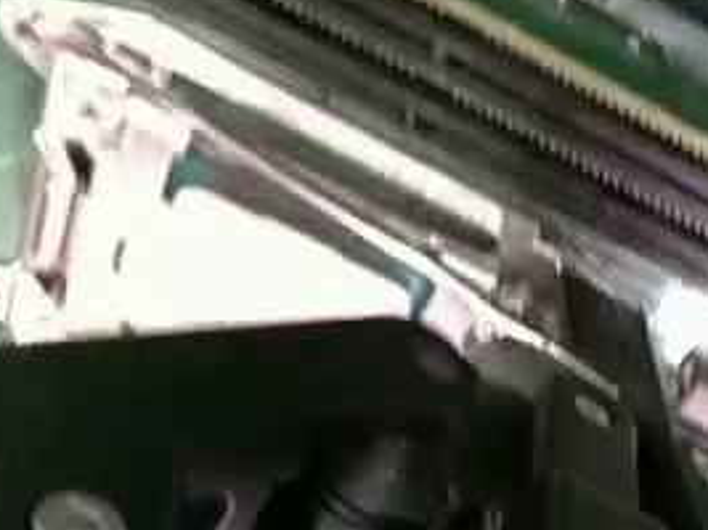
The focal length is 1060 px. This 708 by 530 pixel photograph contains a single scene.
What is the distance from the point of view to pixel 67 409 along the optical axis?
0.086 m

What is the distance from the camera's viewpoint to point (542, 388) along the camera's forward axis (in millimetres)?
122

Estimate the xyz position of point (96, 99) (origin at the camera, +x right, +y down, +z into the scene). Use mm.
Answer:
(-36, -23, 160)

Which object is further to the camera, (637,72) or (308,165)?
(308,165)

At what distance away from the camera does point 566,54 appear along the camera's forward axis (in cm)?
10.5

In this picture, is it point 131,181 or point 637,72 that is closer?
point 637,72

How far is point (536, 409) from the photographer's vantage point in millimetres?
116

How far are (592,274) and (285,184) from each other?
48 millimetres

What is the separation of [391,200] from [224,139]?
25 millimetres

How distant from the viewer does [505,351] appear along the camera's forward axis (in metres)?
0.132

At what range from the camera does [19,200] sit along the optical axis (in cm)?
18.5

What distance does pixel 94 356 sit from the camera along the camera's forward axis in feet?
0.308

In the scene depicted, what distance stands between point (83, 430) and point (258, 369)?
2.0cm

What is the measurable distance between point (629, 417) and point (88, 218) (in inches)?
3.69

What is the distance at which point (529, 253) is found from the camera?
6.09 inches

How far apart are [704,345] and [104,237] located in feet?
0.315

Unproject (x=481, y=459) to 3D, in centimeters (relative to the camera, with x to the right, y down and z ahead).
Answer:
(1.4, 2.1, 11.2)

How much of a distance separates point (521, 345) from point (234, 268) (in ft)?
0.176

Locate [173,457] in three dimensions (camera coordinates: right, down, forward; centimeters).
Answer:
(-1.4, 1.5, 8.6)

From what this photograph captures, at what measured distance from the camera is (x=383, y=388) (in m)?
0.105
